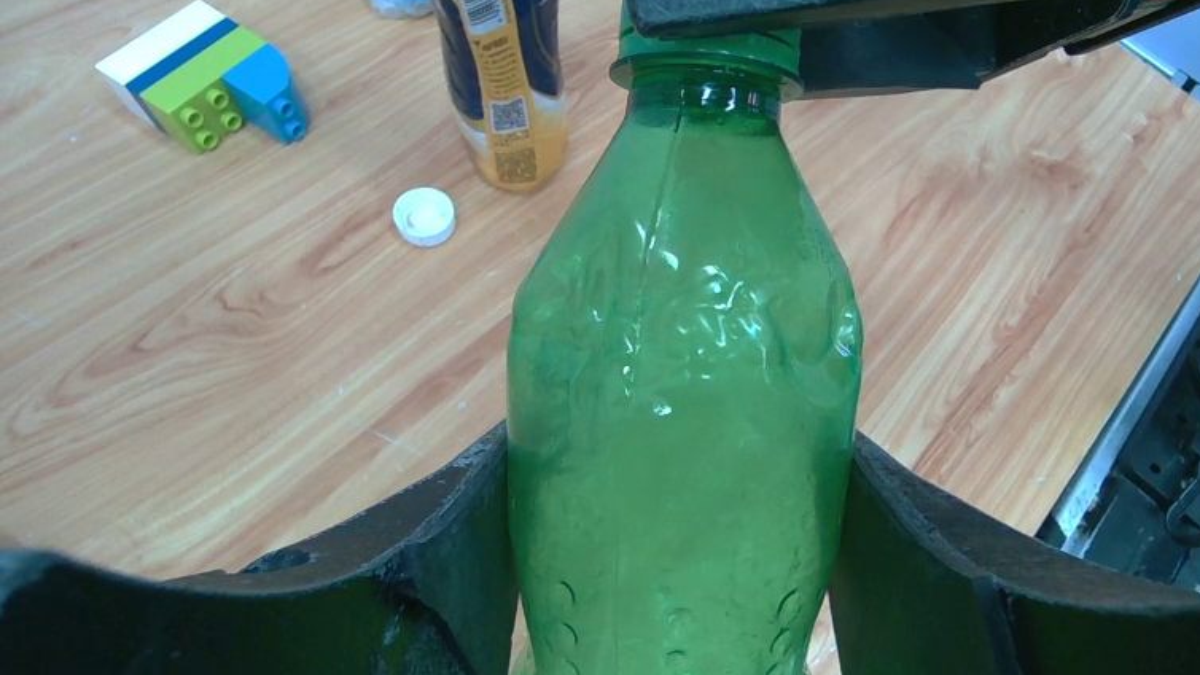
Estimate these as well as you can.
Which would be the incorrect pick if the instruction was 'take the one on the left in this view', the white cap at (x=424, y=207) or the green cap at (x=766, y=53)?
the green cap
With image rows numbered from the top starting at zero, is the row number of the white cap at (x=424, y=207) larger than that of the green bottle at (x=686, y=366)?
no
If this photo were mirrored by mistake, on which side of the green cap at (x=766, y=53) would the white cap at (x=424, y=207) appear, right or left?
right
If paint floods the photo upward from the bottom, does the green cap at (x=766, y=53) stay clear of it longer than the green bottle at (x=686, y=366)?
yes
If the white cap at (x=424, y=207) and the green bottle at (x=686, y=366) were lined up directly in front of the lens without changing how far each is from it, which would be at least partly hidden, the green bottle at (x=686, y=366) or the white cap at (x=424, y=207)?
the white cap
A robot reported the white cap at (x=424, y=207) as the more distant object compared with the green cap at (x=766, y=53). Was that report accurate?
yes
